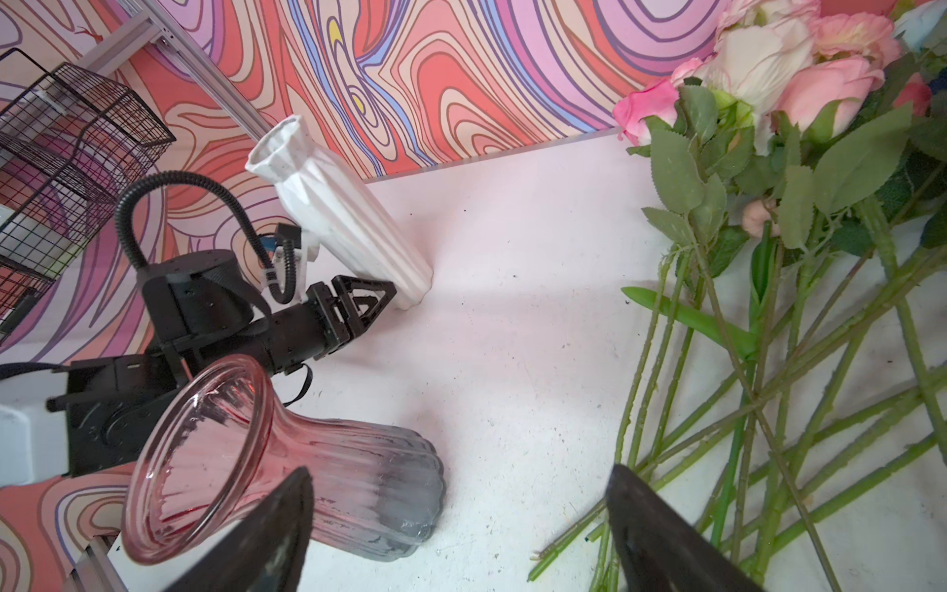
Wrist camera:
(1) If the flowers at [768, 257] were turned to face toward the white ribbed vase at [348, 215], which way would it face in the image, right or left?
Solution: left
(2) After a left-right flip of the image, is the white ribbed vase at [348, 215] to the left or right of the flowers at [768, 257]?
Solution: right
